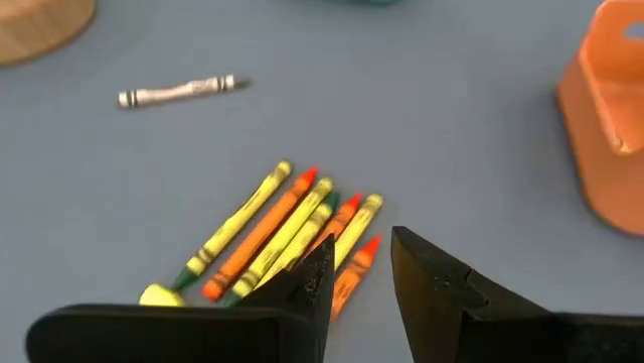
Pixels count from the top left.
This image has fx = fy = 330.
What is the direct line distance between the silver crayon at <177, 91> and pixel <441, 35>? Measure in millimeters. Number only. 225
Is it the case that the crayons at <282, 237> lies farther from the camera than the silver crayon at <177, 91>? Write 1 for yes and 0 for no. 0
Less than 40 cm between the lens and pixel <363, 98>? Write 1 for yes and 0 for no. 1
